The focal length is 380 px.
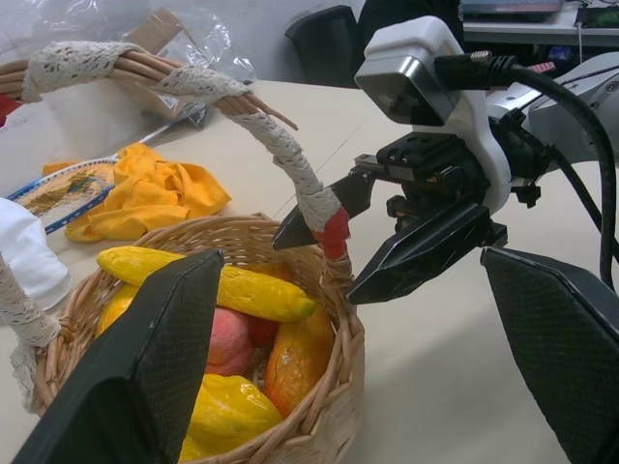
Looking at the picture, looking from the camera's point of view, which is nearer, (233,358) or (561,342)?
(561,342)

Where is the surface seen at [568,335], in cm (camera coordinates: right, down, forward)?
(4.7, 1.9, 6.9)

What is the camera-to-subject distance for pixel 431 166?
187mm

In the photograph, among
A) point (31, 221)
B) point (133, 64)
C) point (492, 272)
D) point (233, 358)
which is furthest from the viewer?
point (31, 221)

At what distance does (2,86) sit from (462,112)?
19.1cm

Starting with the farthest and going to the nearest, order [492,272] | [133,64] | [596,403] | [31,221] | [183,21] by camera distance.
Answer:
[183,21] > [31,221] > [133,64] > [492,272] > [596,403]

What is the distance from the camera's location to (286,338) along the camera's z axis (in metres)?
0.259

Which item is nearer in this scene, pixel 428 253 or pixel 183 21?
pixel 428 253

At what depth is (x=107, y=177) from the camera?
1.842 feet

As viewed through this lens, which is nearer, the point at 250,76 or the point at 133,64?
the point at 133,64

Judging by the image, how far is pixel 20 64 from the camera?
13.6cm

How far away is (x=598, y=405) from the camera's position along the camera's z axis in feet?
0.204

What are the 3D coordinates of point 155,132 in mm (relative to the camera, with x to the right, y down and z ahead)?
(-287, -186, 705)

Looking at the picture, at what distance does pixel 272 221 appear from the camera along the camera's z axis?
322 millimetres

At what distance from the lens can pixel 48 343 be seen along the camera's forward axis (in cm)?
23.6

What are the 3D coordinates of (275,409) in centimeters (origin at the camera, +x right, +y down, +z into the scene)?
(-2.1, 10.6, 22.7)

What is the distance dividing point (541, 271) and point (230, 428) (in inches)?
7.65

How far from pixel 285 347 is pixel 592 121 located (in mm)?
207

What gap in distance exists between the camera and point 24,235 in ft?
1.402

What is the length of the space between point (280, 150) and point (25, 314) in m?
0.184

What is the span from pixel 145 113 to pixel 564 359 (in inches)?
30.08

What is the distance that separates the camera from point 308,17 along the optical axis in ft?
3.518

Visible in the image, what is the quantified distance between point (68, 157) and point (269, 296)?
0.542 meters
